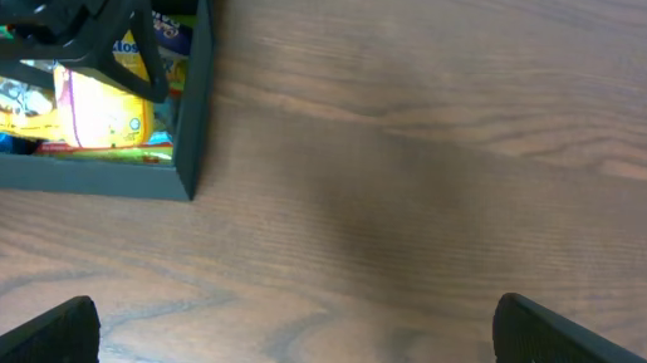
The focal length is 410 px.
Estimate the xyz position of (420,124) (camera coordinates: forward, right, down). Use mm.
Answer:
(416, 96, -57)

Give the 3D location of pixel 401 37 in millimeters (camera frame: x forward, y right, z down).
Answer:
(454, 84, -159)

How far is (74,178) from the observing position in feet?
0.98

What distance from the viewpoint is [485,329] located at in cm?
35.4

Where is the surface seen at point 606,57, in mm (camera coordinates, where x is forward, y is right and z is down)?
(489, 322, -143)

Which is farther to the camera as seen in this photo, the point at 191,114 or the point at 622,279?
the point at 622,279

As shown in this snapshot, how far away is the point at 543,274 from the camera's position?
1.249ft

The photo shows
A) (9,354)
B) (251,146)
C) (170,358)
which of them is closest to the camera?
(9,354)

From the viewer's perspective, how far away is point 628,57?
494 mm

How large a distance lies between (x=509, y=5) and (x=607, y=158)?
0.21 meters

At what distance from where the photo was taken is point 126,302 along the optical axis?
0.31 metres

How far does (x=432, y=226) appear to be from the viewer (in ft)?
1.25

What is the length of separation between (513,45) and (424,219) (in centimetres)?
24.3

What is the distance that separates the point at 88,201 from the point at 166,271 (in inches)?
3.68

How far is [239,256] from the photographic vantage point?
34.1cm

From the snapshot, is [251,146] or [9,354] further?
[251,146]

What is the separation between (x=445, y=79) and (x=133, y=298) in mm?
368

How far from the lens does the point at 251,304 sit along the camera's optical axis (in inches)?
12.95

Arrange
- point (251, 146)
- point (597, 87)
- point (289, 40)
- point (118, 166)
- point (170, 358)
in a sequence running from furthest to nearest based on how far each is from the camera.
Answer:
point (597, 87), point (289, 40), point (251, 146), point (170, 358), point (118, 166)

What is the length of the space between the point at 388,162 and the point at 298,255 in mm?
125

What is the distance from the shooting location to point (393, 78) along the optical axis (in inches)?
17.01

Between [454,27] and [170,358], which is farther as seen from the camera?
[454,27]

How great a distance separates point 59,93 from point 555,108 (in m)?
0.46
